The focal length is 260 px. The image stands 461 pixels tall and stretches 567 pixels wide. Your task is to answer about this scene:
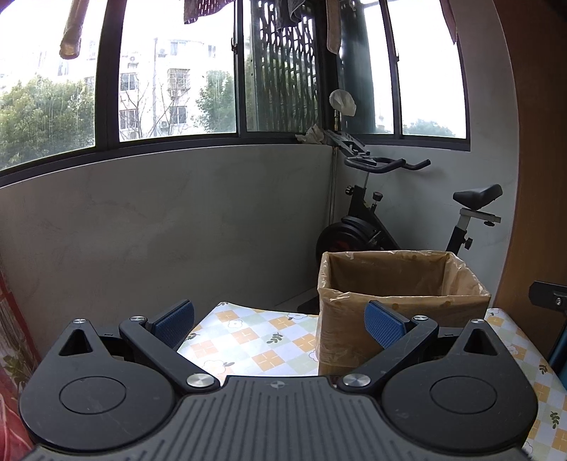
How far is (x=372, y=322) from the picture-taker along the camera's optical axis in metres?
0.131

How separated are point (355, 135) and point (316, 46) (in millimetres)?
835

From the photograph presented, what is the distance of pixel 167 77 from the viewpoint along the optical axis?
1.093m

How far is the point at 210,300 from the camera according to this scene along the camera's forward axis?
137.0cm

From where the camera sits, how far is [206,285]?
1.337 metres

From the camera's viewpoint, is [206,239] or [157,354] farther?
[206,239]

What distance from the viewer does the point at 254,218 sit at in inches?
57.00

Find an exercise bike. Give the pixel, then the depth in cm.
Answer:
[371,220], 136.4 cm

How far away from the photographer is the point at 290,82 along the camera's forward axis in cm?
169.4

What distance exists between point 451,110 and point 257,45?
1302 mm

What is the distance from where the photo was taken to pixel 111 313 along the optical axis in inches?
40.01

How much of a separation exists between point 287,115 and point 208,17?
87.9cm

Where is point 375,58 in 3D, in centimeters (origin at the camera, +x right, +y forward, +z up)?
(68.0, 146.8, 127.9)

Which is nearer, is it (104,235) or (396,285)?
(396,285)

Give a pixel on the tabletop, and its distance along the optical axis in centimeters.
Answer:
[248, 339], 63.1 centimeters

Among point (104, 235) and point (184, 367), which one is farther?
point (104, 235)

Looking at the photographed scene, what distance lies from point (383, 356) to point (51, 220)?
118.2cm

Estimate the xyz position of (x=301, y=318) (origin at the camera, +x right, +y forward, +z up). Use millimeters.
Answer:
(61, 708, -216)

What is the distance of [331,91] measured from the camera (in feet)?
5.787
